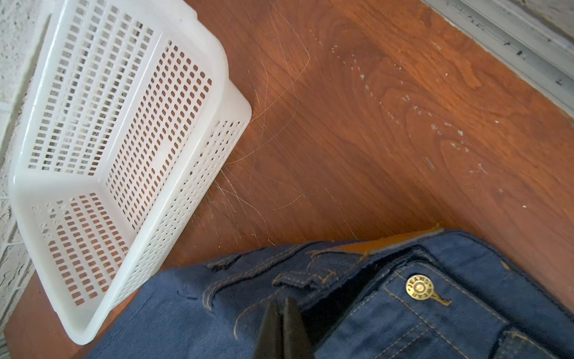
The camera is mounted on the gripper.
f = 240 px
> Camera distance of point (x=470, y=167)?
~19.5 centimeters
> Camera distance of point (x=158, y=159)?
~34.4 centimeters
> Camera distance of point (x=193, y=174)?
~23.1 centimeters
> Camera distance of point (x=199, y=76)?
~30.5 centimeters
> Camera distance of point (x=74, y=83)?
~31.3 centimeters
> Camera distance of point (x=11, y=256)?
~48.4 centimeters
